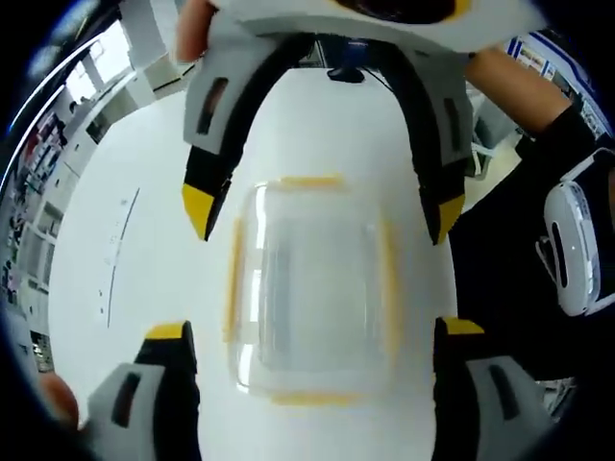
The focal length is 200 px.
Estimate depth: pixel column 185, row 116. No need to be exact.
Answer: Close to 0.07 meters.
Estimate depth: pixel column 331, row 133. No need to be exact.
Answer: Close to 0.33 meters.
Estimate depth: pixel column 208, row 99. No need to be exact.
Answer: Close to 0.07 meters.
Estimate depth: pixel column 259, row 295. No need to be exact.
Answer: Close to 0.23 meters.
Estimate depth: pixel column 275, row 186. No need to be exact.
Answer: Close to 0.29 meters.
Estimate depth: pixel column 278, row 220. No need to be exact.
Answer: Close to 0.27 meters.
